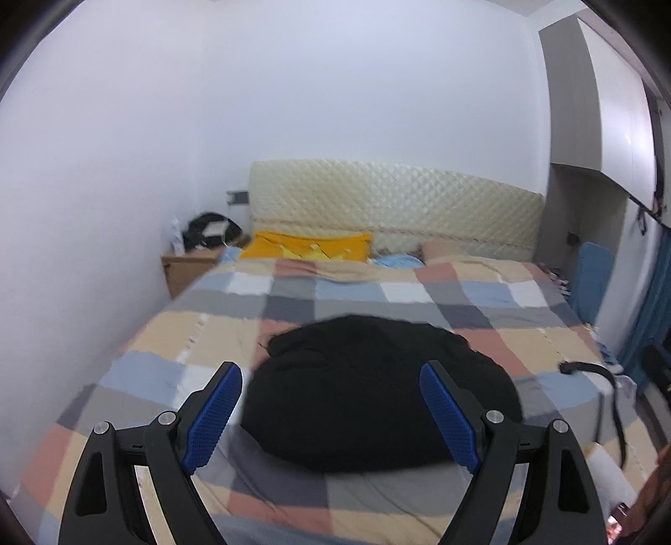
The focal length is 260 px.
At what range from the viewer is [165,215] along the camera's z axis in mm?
1218

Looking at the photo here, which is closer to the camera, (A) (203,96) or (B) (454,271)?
(B) (454,271)

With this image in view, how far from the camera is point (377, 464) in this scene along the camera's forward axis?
348mm

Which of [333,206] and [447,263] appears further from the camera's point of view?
[333,206]

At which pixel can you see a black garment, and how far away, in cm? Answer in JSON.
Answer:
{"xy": [378, 390], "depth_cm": 36.6}

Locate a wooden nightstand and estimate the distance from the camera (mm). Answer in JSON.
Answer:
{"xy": [189, 266], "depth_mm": 1239}

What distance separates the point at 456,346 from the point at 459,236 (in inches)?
38.41

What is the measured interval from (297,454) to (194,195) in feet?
5.557

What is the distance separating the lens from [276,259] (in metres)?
1.115

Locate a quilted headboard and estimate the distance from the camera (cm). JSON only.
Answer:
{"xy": [394, 209], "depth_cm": 127.4}

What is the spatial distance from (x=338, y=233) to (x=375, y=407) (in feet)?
3.577

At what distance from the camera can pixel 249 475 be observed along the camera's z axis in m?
0.343

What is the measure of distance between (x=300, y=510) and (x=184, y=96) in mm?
1929

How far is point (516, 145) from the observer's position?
41.38 inches

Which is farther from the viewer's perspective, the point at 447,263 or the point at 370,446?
the point at 447,263

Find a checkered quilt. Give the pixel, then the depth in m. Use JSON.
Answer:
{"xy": [210, 331], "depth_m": 0.711}

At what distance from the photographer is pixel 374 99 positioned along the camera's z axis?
1097 millimetres

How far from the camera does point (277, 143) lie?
50.24 inches

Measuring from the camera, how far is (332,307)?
0.877 meters

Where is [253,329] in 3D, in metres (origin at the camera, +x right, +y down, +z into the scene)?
(-0.237, 0.110, 0.738)

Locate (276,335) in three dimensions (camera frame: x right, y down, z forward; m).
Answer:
(-0.129, 0.098, 0.577)

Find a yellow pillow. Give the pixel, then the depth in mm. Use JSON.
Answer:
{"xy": [310, 247], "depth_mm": 1208}
